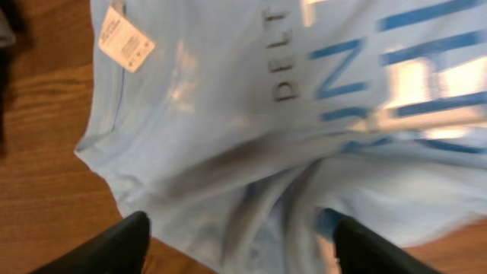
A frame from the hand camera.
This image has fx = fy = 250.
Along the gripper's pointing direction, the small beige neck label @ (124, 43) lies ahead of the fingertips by 104 mm.
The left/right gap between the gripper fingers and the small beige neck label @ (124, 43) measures 79 mm left.
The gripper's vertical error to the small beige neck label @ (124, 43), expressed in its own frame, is 57 mm up.
